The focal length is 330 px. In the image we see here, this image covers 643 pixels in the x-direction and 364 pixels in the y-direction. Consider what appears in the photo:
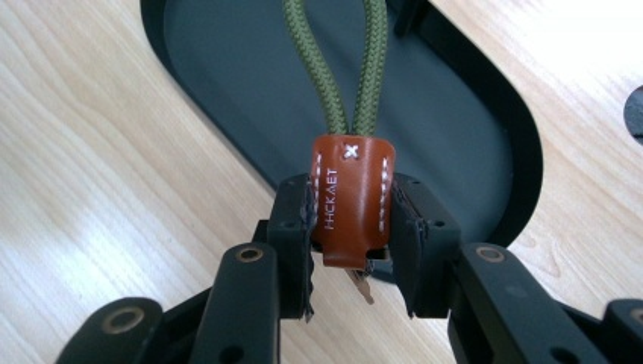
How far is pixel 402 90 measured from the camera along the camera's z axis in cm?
23.3

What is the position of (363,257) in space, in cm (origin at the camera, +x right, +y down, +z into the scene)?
(1.2, 2.1, 9.3)

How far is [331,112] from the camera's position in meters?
0.097

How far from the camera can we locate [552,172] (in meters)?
0.227

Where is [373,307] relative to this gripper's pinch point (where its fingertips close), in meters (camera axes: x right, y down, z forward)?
(0.027, 0.078, 0.108)

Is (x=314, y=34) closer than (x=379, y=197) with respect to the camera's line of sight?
No

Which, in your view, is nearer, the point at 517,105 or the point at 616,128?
the point at 517,105

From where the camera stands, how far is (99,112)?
9.25 inches

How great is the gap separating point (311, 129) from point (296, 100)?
24 millimetres

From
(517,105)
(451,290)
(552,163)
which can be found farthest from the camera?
(552,163)

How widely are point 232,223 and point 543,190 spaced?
21.6 cm

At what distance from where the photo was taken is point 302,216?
8.1 centimetres

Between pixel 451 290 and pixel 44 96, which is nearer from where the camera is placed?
pixel 451 290

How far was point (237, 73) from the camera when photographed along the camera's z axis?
0.237m

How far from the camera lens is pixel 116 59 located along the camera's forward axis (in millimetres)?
238

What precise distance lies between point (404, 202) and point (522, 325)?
41 millimetres

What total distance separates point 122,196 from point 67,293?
0.247ft

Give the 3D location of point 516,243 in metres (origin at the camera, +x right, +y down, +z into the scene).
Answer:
(0.133, 0.042, 0.223)

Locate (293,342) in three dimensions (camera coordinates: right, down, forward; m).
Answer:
(-0.018, 0.107, 0.220)

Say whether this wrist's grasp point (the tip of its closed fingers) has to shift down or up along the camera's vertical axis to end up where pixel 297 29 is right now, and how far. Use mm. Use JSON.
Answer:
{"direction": "up", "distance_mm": 52}

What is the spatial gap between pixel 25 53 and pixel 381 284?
11.98 inches

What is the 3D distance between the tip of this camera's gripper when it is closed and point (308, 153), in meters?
0.123

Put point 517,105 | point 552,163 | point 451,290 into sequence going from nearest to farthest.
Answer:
point 451,290
point 517,105
point 552,163

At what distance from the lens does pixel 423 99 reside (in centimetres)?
23.2

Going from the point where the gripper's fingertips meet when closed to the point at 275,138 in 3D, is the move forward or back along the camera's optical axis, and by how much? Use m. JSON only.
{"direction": "forward", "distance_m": 0.120}

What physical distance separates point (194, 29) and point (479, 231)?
248mm

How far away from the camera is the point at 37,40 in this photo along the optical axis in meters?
0.240
